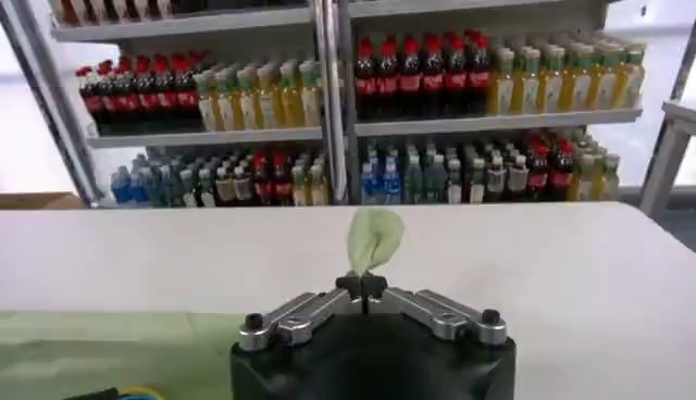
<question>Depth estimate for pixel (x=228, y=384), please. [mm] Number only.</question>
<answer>290</answer>
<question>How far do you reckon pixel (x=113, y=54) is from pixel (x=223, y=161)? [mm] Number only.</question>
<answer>784</answer>
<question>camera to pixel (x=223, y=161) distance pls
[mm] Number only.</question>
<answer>1469</answer>
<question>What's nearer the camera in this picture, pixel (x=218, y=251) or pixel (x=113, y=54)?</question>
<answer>pixel (x=218, y=251)</answer>
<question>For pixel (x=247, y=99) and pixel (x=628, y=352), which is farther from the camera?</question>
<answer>pixel (x=247, y=99)</answer>
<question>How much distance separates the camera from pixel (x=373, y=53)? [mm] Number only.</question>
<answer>1144</answer>
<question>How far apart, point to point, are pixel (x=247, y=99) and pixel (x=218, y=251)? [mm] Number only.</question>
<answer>876</answer>
